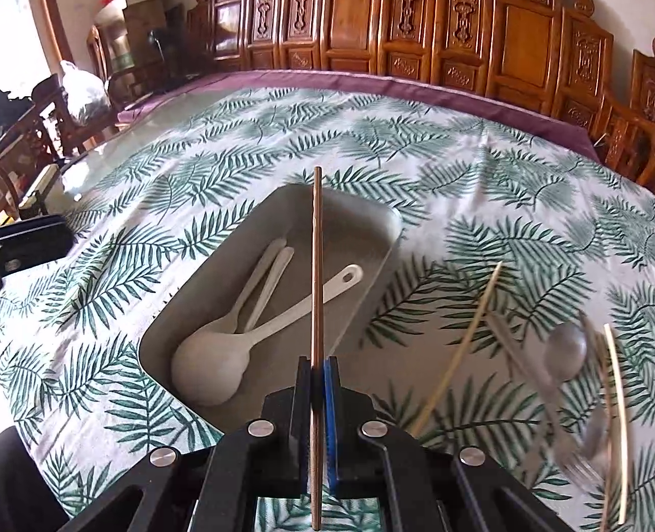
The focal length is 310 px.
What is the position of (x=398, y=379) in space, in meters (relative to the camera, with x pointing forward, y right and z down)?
(0.214, 0.052, 0.081)

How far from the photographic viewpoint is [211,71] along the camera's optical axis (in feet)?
4.806

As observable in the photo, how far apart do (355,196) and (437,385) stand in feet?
0.554

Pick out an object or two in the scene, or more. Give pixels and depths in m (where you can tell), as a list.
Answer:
- grey tray (372, 217): 0.270 m
- brown chopstick (317, 273)
- desk (497, 191): 0.358 m
- fork (564, 444): 0.159 m
- metal spoon (568, 349): 0.211 m

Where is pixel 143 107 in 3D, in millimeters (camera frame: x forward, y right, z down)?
(1162, -854, -771)

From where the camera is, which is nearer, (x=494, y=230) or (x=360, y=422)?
(x=360, y=422)

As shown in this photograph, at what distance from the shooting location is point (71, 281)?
0.307 m

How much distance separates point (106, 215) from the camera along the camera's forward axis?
39.0 cm

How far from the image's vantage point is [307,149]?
0.442m

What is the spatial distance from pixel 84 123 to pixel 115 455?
182.5 centimetres

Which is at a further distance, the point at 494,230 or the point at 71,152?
the point at 71,152

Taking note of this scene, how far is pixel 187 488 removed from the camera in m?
0.061

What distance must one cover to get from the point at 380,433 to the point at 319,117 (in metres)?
0.550

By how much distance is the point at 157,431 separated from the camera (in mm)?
190

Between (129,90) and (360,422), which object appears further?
(129,90)

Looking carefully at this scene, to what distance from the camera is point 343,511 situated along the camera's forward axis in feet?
0.503

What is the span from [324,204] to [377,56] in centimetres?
115.2

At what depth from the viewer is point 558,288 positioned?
0.254m
